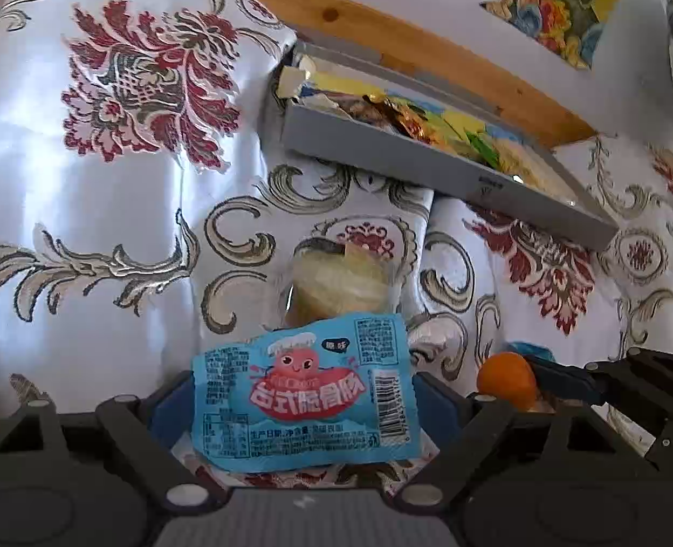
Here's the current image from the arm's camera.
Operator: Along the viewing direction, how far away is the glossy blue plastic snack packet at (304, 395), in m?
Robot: I'd estimate 0.141 meters.
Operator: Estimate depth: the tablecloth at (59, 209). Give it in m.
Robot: 0.147 meters.
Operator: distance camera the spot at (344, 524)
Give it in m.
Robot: The spot at (344, 524) sits about 0.052 meters away.
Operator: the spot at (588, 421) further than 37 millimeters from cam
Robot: Yes
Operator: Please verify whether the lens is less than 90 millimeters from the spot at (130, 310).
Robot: No
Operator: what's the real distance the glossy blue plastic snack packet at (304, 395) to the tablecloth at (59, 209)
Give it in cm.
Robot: I'd say 13.6 centimeters.
